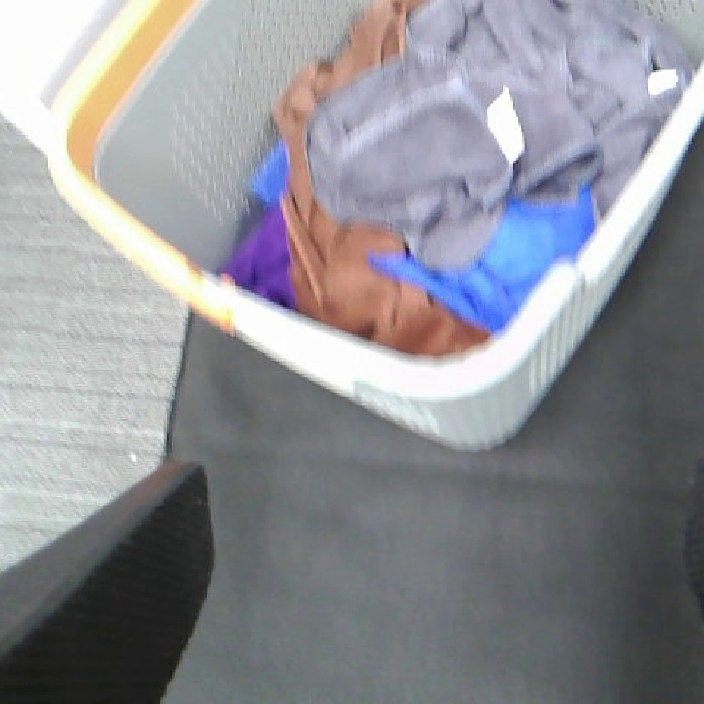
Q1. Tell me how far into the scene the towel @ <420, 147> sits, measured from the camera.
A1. 40.2 centimeters from the camera.

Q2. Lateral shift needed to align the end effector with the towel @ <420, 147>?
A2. From here, 1.1 centimeters left.

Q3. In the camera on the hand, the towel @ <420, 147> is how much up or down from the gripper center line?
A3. Around 1.9 centimeters up, I think.

